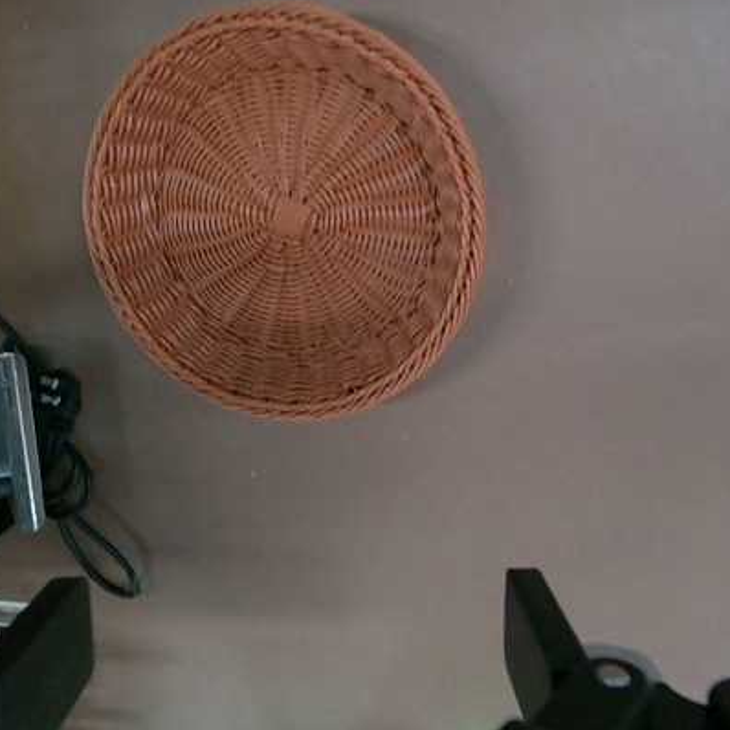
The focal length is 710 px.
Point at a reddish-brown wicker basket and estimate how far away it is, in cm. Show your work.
Location: (285, 189)
Edges: (137, 62), (434, 359)
Size in pixels = √((434 − 137)² + (359 − 62)²) = 420 px
Actual size ≈ 28.9 cm
Distance = focal length × actual size ÷ size in pixels = 710 × 28.9 ÷ 420 = 48.9 cm
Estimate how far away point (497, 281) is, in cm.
54.9
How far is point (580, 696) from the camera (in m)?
0.10
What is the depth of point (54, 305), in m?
0.60
